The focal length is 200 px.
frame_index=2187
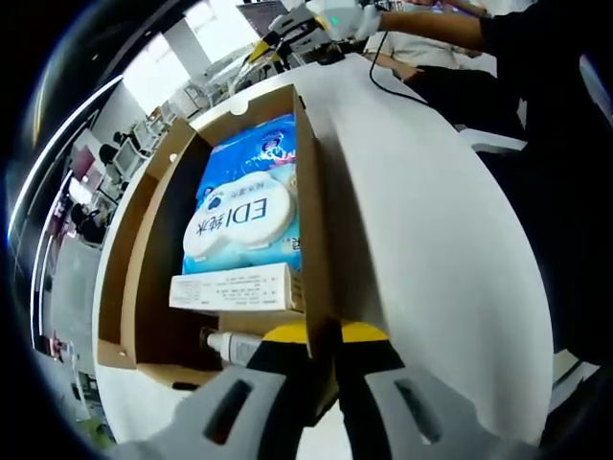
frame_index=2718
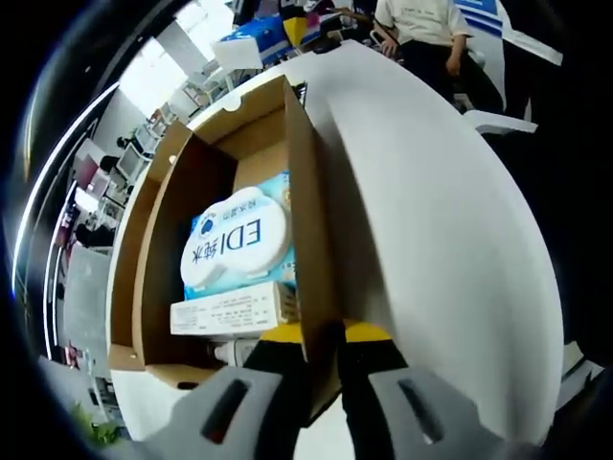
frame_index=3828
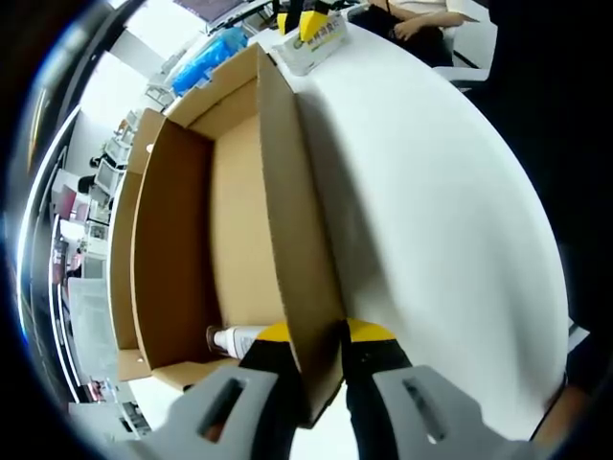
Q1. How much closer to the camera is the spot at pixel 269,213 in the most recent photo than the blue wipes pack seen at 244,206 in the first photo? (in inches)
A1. 2.6 inches

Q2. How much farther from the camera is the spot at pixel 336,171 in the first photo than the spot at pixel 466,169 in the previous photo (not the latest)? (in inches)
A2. 2.8 inches

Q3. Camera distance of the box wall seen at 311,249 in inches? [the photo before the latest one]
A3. 4.6 inches

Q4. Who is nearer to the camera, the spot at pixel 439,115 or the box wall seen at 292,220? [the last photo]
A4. The box wall seen at 292,220

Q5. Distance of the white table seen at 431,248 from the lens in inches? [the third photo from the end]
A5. 6.2 inches

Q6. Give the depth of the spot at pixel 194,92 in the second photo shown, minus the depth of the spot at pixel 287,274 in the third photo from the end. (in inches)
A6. 100.3 inches

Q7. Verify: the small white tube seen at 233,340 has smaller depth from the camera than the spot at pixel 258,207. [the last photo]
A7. Yes

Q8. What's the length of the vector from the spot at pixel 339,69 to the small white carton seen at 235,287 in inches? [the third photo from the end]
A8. 22.4 inches

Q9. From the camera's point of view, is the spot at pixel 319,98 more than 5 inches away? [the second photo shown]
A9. Yes

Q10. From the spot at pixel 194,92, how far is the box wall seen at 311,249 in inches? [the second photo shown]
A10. 176.6 inches

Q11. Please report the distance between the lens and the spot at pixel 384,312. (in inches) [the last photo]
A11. 5.3 inches

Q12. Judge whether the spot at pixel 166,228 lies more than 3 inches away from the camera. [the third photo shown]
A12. Yes

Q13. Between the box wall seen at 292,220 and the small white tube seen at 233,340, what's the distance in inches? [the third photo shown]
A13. 4.4 inches

